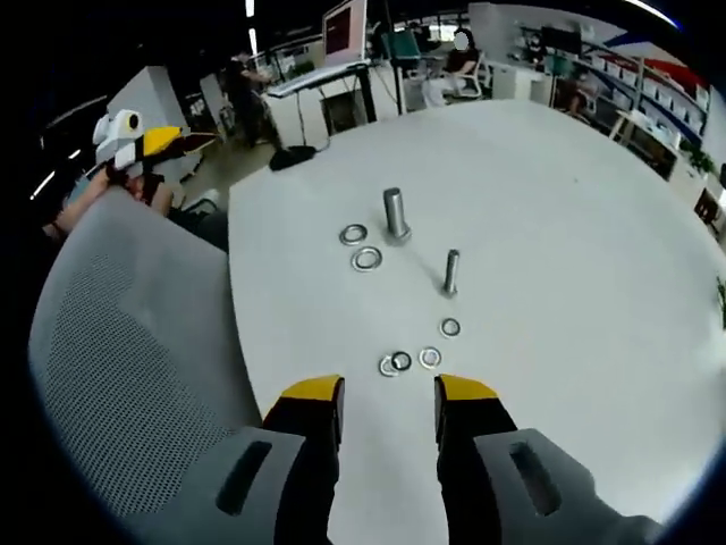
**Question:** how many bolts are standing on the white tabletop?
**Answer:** There are two bolts standing on the tabletop.

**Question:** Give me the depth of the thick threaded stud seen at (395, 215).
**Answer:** Around 0.248 meters.

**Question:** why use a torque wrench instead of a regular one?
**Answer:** It lets you tighten a fastener to a set torque so you don't over- or under-tighten it.

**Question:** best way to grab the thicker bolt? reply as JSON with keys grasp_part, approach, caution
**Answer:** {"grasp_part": "shank", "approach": "close the jaws on opposite sides of the shank, then lift straight up", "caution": "avoid bumping it over before the jaws close"}

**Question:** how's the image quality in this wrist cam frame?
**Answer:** Strong fisheye distortion, slightly soft, dark corners

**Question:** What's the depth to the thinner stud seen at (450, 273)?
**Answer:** Around 0.198 meters.

